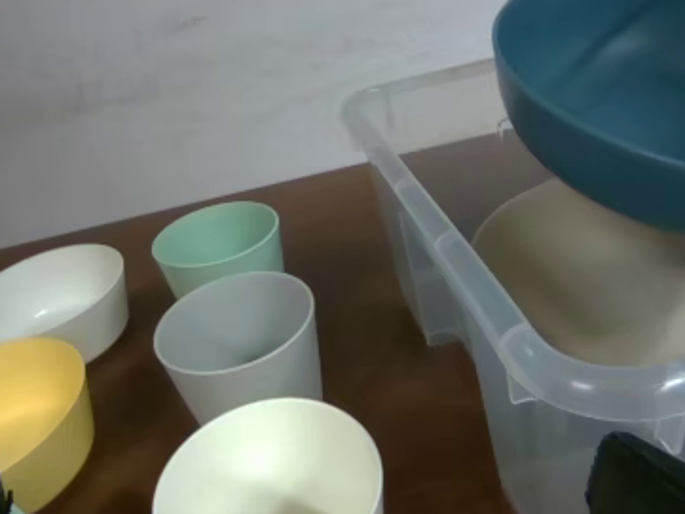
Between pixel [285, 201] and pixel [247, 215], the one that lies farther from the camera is pixel [285, 201].
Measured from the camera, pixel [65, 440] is 30.9 centimeters away.
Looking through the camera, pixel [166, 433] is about 34.7 centimeters away.
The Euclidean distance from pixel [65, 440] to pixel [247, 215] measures 16.7 centimeters.
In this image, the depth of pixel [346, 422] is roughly 22.4 centimeters.
